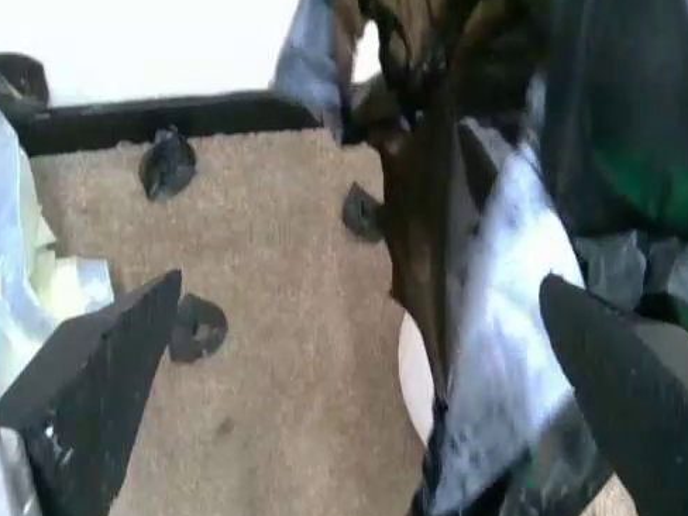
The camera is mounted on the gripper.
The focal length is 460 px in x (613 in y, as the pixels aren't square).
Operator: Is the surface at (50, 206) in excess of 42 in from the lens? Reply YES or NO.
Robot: NO
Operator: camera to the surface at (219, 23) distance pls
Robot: Approx. 20.2 in
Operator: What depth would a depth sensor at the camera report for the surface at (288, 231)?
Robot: Approx. 22.2 in
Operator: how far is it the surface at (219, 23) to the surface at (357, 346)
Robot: Approx. 12.3 in
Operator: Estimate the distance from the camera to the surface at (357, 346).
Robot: Approx. 20.3 in
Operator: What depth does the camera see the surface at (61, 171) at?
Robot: Approx. 21.7 in
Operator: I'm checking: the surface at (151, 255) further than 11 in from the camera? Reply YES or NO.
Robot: YES
